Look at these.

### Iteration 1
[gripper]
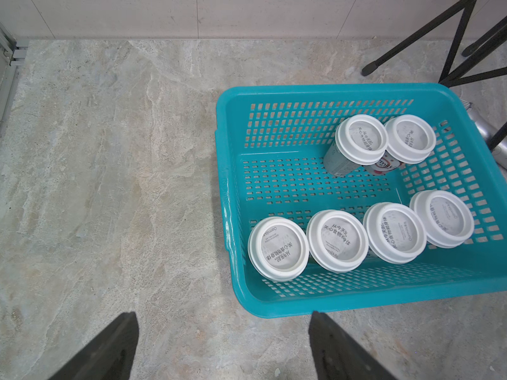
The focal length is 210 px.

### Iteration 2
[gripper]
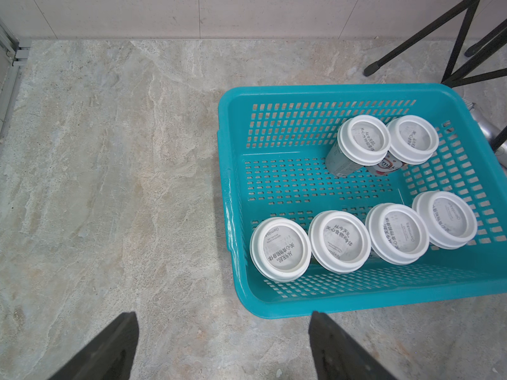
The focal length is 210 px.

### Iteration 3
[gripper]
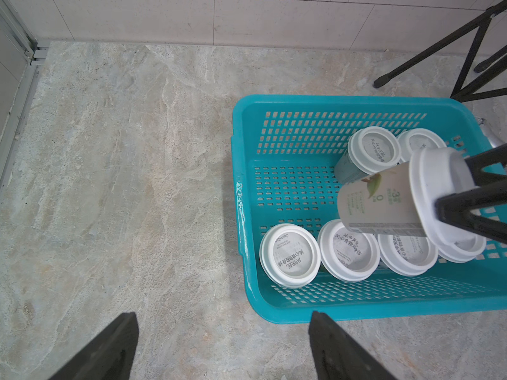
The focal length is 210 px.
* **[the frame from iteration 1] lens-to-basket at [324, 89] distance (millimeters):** 310
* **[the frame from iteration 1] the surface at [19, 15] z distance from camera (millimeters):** 362
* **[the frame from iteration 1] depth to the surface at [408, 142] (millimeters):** 338
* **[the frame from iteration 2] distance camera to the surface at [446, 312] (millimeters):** 341
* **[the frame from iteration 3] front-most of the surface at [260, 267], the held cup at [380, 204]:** held cup at [380, 204]
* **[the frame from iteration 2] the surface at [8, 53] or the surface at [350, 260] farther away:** surface at [8, 53]
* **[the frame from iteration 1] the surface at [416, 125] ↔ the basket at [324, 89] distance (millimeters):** 150
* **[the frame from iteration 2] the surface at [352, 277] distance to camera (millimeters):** 283
